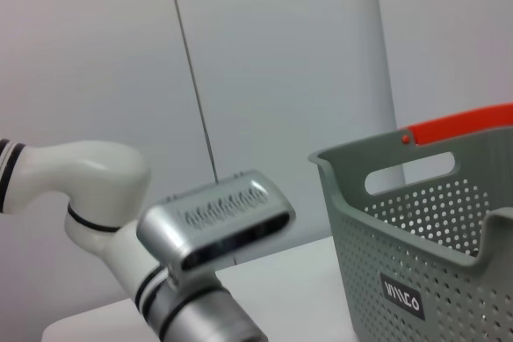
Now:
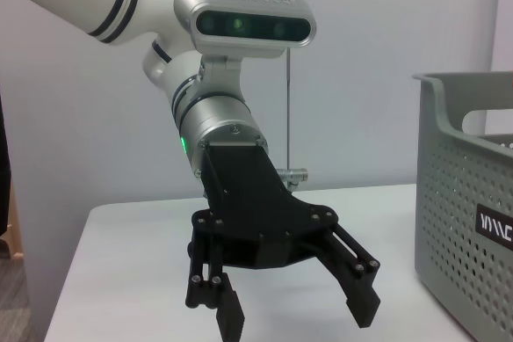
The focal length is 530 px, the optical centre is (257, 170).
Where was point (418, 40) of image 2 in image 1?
[322, 99]
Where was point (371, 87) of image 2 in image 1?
[290, 150]
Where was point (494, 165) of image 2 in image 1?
[383, 239]
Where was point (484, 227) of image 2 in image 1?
[390, 293]
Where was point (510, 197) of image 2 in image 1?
[401, 267]
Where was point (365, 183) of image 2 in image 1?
[305, 239]
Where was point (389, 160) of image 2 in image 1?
[322, 213]
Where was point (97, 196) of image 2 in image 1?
[46, 312]
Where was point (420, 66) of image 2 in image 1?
[330, 122]
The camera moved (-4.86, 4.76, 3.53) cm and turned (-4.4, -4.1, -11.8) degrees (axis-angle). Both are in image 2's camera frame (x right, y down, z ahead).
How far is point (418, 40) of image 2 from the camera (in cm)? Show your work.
In image 1: (322, 99)
Lens distortion: small
Corrected for the turn = (322, 99) rotated by (4.4, 4.1, 11.8) degrees = (380, 75)
Disparity in x = 380 − 418 = -38 px
Pixels from centre = 380 − 257 = 123 px
Depth = (focal length × move right − pixels from centre × move ahead) ÷ disparity = (530 × (-4.86) − 123 × 3.53) ÷ (-38) = (-2575.8 − 434.19) ÷ (-38) = -3009.99 ÷ (-38) = 79.2 cm
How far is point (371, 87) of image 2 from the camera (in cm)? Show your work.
In image 1: (290, 150)
Lens distortion: small
Corrected for the turn = (290, 150) rotated by (4.4, 4.1, 11.8) degrees = (336, 120)
Disparity in x = 336 − 371 = -35 px
Pixels from centre = 336 − 257 = 79 px
Depth = (focal length × move right − pixels from centre × move ahead) ÷ disparity = (530 × (-4.86) − 79 × 3.53) ÷ (-35) = (-2575.8 − 278.87) ÷ (-35) = -2854.67 ÷ (-35) = 81.6 cm
